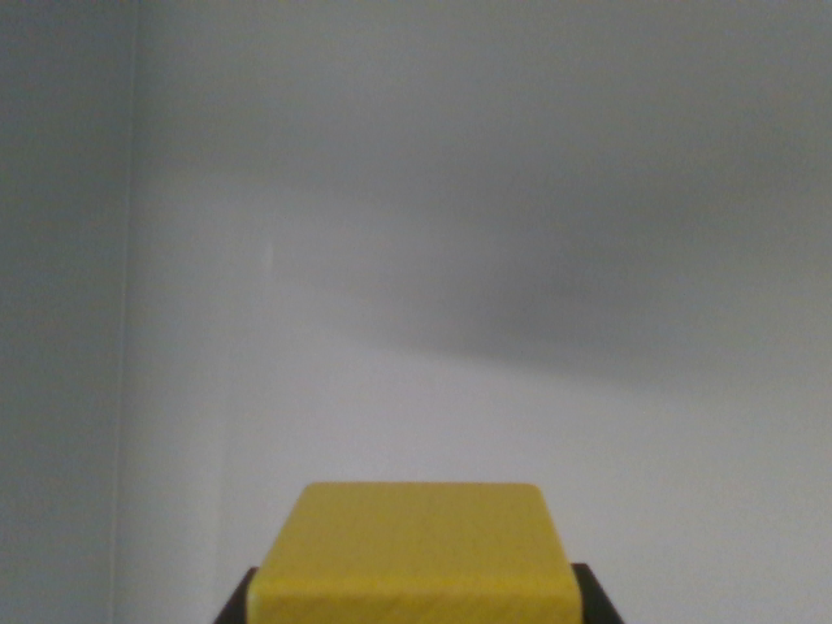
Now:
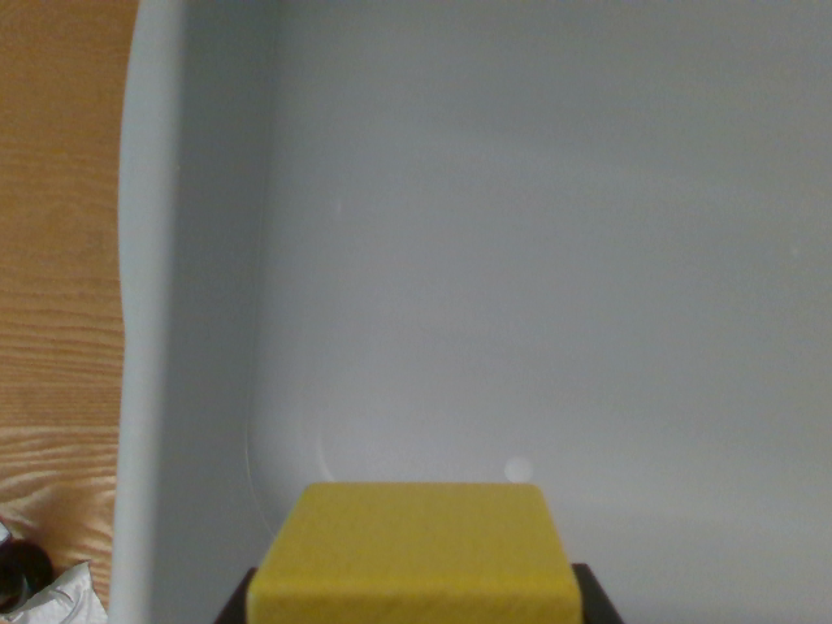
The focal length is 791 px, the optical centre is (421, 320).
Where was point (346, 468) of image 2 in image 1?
out of view
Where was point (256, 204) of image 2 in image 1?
[119, 259]
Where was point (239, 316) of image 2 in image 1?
[85, 460]
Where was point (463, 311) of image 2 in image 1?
[483, 434]
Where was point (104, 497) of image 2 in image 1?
out of view
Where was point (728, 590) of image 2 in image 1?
out of view
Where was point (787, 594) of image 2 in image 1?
out of view
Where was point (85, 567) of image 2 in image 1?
out of view
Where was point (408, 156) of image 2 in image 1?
[388, 172]
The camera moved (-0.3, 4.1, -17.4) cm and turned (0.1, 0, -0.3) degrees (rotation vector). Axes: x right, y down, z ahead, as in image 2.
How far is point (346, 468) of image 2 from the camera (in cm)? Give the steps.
Same point in image 1: out of view, so can't triangulate
Depth ≈ 43.5 cm
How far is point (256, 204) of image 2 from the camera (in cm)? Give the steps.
Same point in image 1: (119, 259)
Lens distortion: small
Corrected for the turn = (119, 259) rotated by (-0.1, 0, 0.3) degrees = (119, 259)
Parallax in x = 119 - 256 = -137 px
Pixels from centre = 119 - 421 = -302 px
Depth = (focal length * move right - pixels from centre * move ahead) / parallax = (791 * (-0.3) - (-302) * (-17.4)) / (-137) = (-237.3 - 5254.8) / (-137) = -5492.1 / (-137) = 40.1 cm
